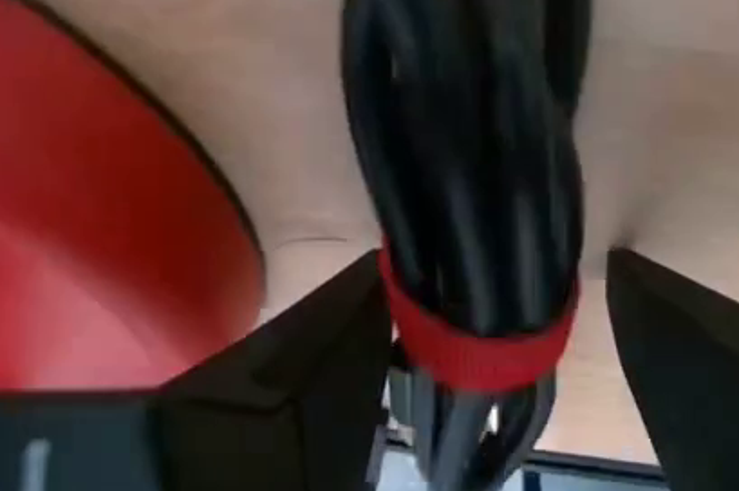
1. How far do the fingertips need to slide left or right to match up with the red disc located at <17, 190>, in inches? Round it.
left 3
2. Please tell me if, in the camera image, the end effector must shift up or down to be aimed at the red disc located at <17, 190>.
up
